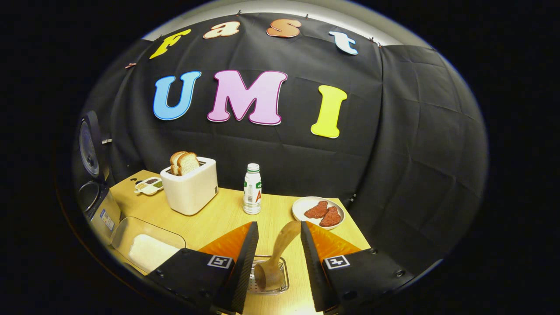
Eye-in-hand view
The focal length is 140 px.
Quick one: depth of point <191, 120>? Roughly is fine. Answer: About 60 cm.
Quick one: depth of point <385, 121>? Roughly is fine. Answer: About 68 cm.
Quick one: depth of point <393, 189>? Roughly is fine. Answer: About 62 cm.
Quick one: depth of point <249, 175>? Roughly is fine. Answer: About 44 cm.
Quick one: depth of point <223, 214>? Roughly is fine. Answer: About 45 cm.
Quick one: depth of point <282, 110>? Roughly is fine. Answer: About 65 cm.
